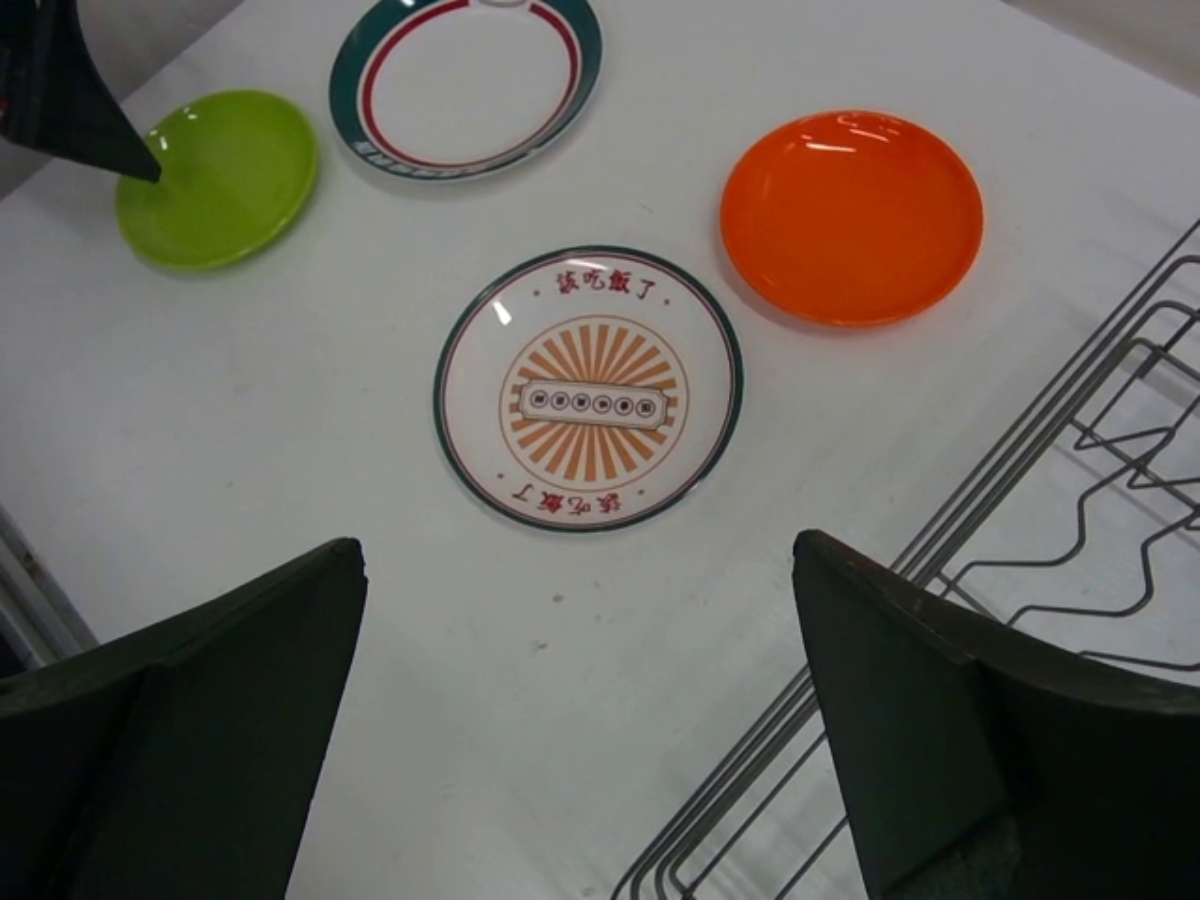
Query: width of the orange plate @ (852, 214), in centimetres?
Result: It measures about 15.1cm.
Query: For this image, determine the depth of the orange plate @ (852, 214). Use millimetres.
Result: I'd estimate 450mm.
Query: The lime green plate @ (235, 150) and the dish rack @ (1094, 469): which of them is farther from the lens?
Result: the lime green plate
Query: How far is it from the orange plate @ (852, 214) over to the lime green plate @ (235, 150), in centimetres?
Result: Roughly 43.5cm in a straight line.
